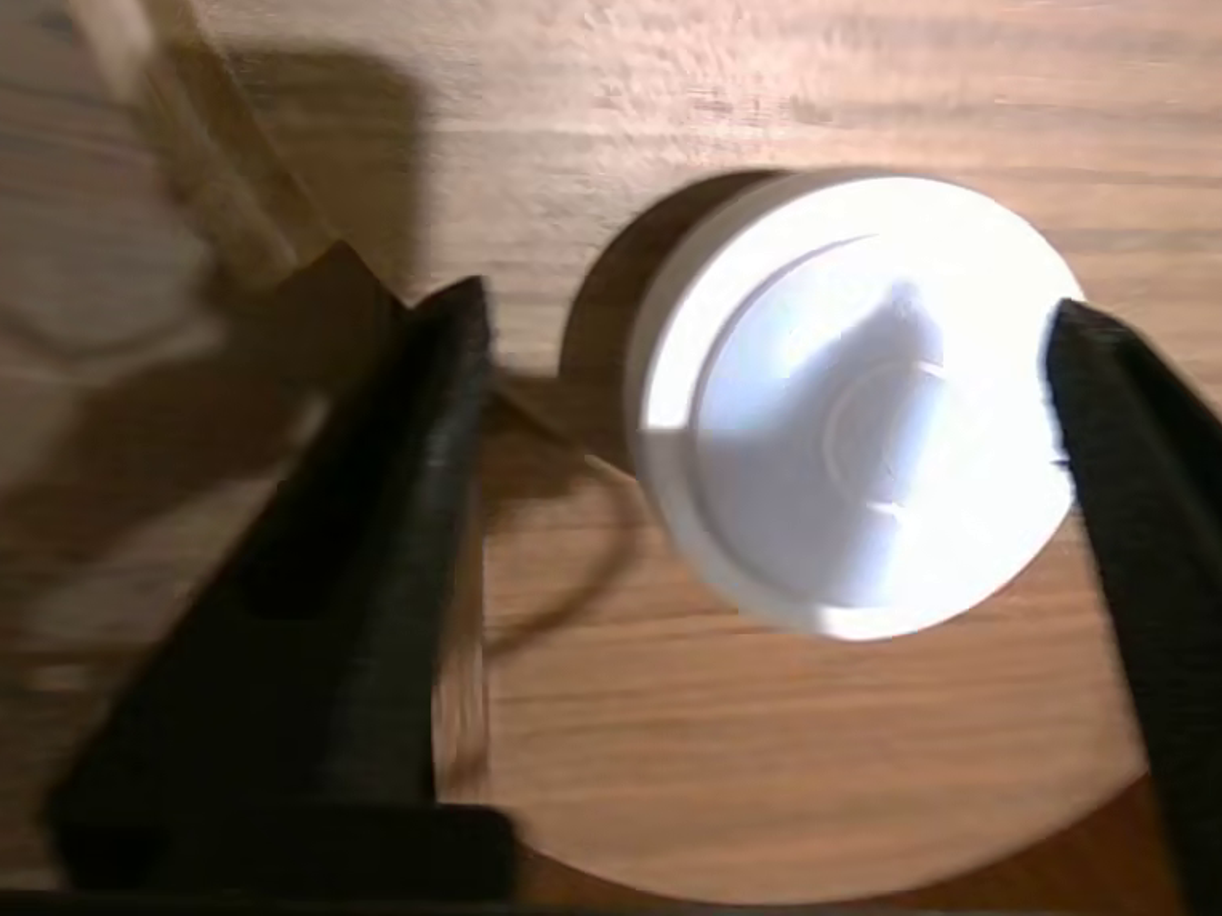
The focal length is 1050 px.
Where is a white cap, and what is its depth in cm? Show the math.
Location: (854, 478)
Edge pixels: (841, 637), (860, 173)
Span in the image = √((860 − 841)² + (637 − 173)²) = 464 px
True span ≈ 7.5 cm
Depth = focal length × true span ÷ span in the image = 1050 × 7.5 ÷ 464 = 17.0 cm
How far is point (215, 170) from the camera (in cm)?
19.3
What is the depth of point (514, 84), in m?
0.21
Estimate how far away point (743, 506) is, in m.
0.17
